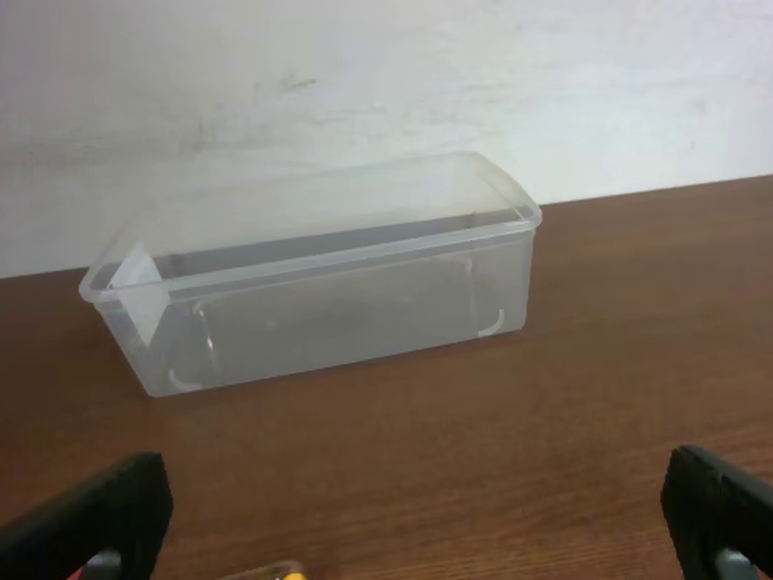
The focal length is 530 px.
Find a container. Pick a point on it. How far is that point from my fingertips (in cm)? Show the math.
Where the fingertips would meet: pixel (414, 476), depth ≈ 9.5 cm
Container: pixel (263, 281), depth ≈ 33.6 cm
Ahead = object depth - fingertip depth = 33.6 - 9.5 = 24.1 cm
Right of the fingertips ≈ -9.9 cm
Down from the fingertips ≈ -4.0 cm
Straight-line distance = sqrt(ahead^2 + right^2 + down^2) = sqrt(24.1^2 + (-9.9)^2 + (-4.0)^2) = 26.4 cm
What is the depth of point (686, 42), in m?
0.568
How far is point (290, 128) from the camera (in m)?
0.561
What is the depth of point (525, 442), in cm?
32.1
